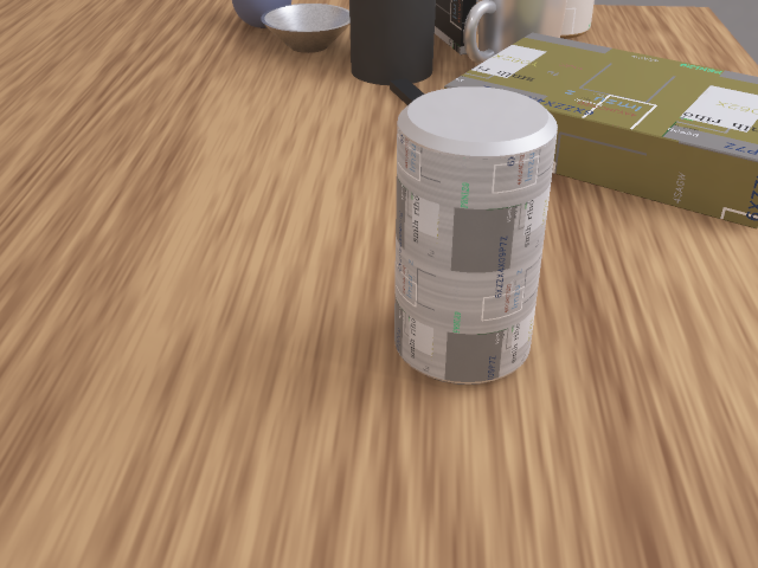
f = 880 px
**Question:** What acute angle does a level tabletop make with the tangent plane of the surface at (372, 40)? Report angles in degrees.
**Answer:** 89

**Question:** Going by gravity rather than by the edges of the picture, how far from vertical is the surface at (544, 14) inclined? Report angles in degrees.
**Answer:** 3

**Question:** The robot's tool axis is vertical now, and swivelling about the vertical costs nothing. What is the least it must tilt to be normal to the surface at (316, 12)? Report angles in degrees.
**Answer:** 50

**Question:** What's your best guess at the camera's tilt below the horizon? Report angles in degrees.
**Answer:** 34

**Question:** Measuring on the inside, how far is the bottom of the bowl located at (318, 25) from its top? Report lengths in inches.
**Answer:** 0.8

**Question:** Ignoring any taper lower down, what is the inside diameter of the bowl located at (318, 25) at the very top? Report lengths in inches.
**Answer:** 3.0

